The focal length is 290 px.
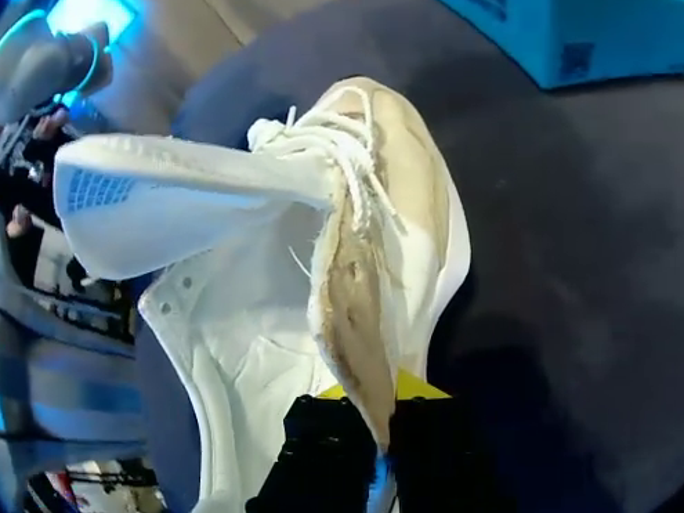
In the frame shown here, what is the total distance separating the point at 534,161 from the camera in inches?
7.76

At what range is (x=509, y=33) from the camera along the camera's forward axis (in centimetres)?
21.3

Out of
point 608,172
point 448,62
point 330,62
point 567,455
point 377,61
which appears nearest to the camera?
point 567,455

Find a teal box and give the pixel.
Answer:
[558,4]

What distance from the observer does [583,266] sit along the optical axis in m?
0.156

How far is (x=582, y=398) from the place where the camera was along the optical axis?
128 millimetres

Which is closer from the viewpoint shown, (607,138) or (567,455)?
(567,455)

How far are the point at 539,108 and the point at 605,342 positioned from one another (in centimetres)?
22.2

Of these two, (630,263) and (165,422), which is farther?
(165,422)

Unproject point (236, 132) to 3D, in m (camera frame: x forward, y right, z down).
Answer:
(0.412, -0.172, -0.195)

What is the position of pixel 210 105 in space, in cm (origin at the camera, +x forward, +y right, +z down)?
(52.7, -29.6, -32.2)

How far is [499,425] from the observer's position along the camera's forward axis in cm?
15.1

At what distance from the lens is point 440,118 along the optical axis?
0.828 ft

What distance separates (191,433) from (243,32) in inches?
75.70

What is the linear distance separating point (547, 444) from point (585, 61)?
0.347m

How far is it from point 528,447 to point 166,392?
0.403m

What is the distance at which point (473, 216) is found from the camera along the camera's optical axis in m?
0.208

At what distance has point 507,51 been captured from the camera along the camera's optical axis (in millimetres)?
239
